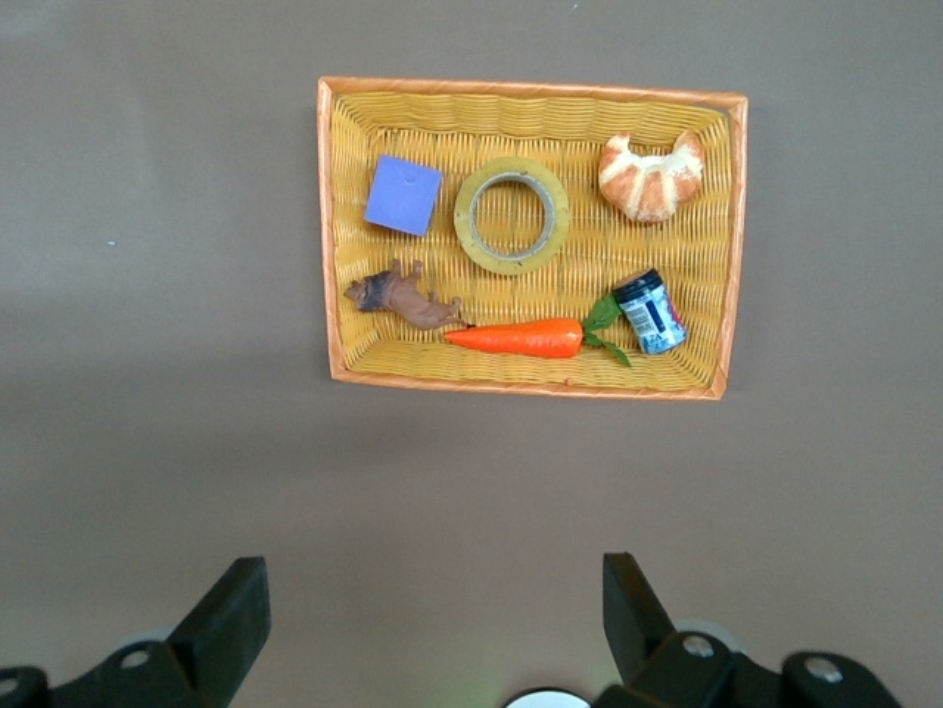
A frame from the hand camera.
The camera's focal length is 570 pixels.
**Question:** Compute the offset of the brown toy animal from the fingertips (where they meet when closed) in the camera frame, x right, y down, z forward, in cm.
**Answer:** (-7.6, -12.3, 39.3)

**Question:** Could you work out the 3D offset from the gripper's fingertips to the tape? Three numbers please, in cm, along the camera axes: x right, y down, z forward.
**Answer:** (5.9, -23.6, 37.6)

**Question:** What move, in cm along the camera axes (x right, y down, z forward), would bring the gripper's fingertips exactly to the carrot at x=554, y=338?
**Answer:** (9.3, -7.8, 42.1)

